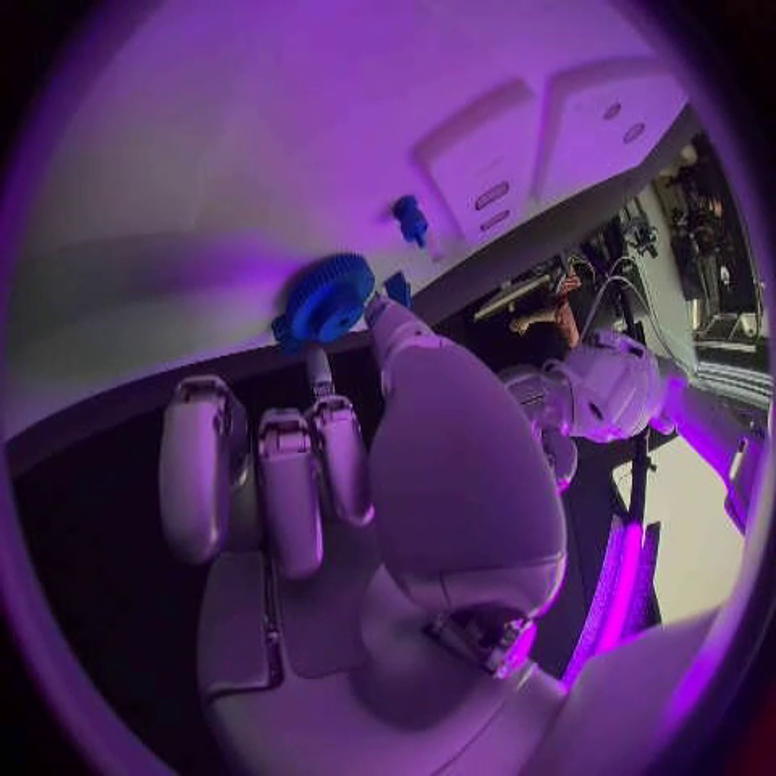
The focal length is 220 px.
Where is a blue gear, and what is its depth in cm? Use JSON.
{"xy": [325, 296], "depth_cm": 12.3}
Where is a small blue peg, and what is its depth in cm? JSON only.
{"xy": [408, 215], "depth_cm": 9.7}
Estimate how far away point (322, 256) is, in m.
0.109
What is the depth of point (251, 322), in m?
0.129
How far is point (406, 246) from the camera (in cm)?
14.4
